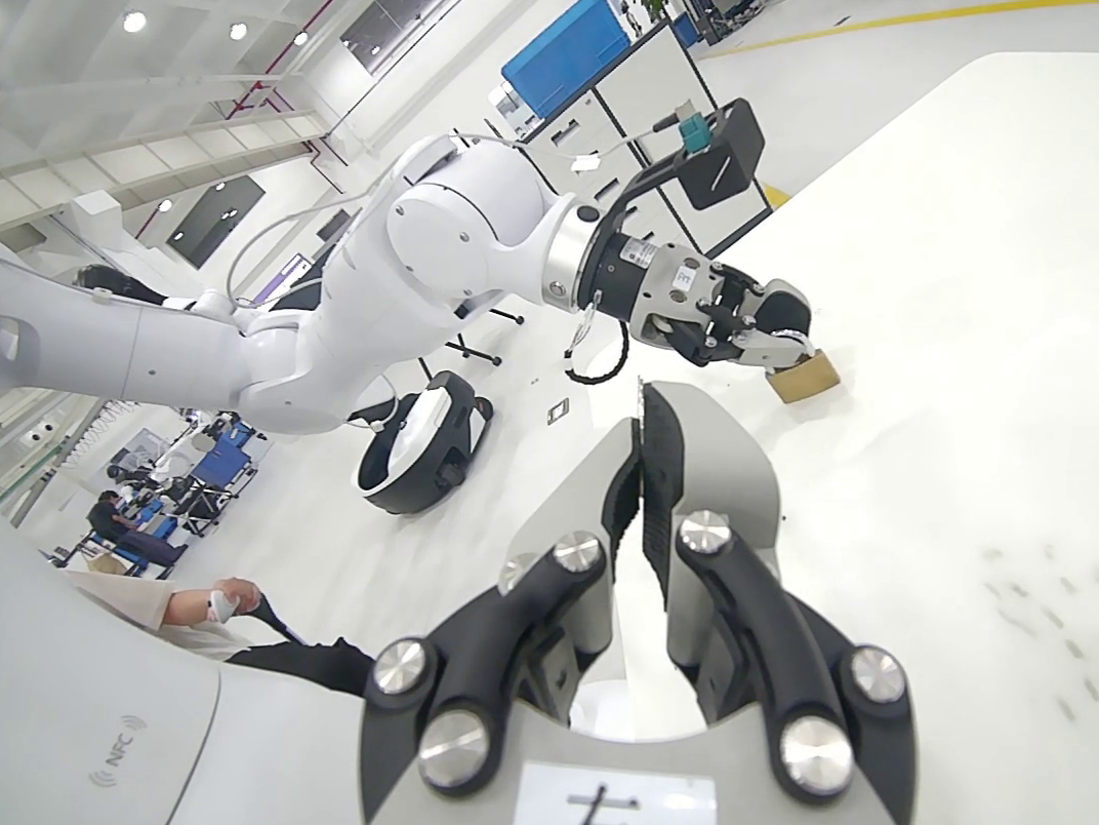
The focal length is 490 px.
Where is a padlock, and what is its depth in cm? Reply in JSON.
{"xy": [804, 377], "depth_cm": 35.2}
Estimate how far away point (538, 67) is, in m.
1.69
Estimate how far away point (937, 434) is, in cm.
27.7
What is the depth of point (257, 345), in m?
0.41
